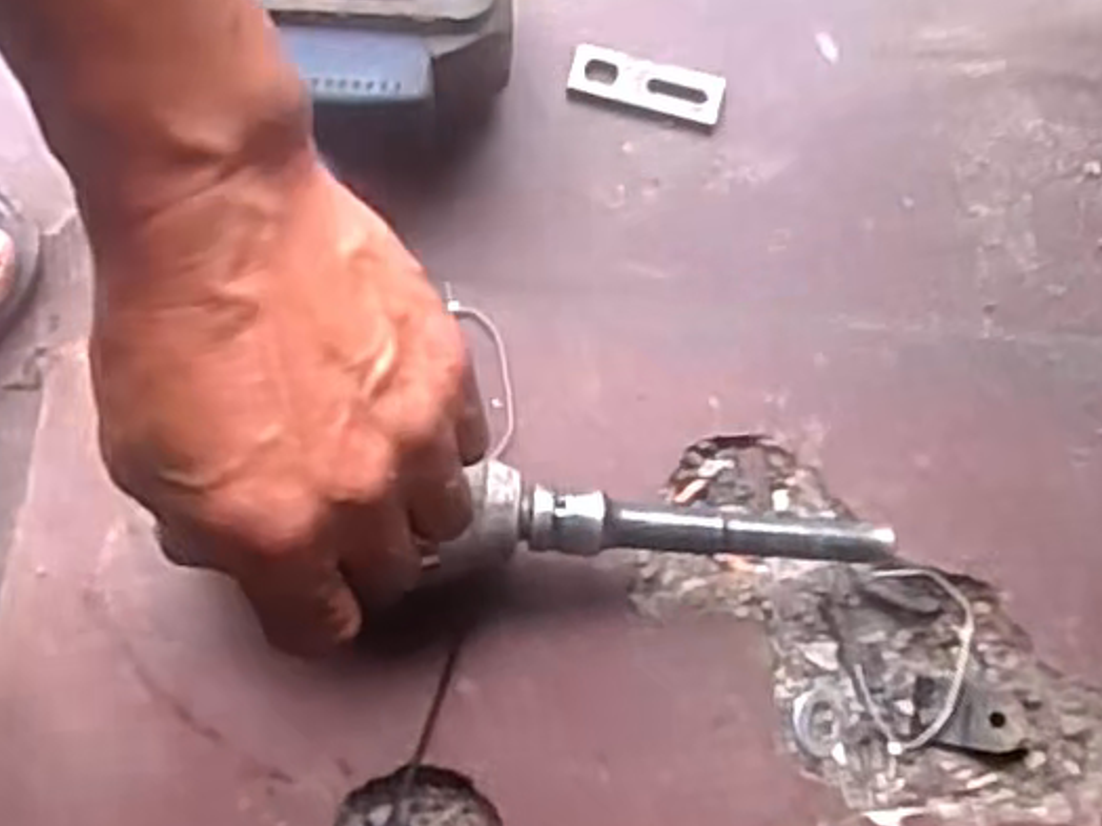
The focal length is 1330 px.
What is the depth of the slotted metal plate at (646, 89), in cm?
53.8
